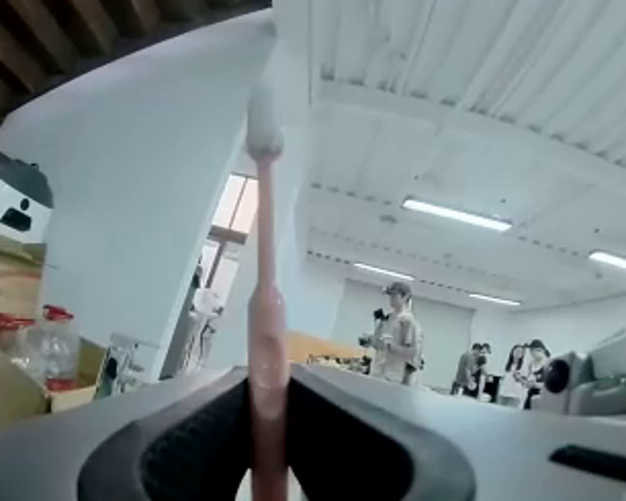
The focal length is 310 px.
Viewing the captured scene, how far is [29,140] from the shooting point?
4.084 ft

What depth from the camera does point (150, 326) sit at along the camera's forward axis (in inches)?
44.39

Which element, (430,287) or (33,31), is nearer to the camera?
(33,31)

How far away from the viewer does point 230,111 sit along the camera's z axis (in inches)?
54.89

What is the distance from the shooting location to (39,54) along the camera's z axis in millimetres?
1136

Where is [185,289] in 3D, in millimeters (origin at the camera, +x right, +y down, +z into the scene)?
(-542, 174, 1246)

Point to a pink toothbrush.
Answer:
[271,385]

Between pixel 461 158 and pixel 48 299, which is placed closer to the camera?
pixel 48 299

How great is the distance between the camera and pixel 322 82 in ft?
6.945

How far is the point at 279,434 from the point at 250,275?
6.484 feet

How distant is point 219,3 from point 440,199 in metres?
2.970

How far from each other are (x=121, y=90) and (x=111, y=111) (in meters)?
0.148

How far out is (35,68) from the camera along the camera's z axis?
1.170 metres

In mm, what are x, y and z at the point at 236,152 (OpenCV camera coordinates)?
(-363, -473, 1400)

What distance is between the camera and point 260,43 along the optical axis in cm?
152.5

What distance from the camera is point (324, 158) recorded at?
3.185m

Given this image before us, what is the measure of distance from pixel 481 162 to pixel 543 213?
4.000 ft

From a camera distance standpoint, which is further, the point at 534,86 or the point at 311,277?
the point at 311,277
